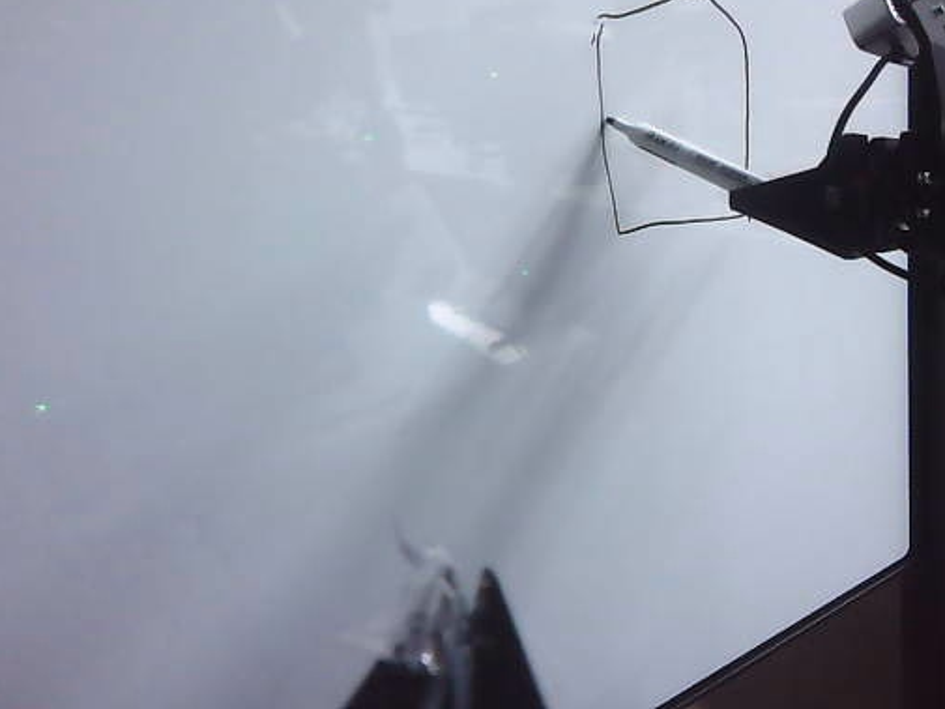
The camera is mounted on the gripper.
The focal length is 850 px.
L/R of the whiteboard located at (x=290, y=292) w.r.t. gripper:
Left
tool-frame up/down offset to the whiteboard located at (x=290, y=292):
Down: 15.2 cm
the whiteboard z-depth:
44.8 cm
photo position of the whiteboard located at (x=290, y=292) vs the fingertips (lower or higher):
Higher
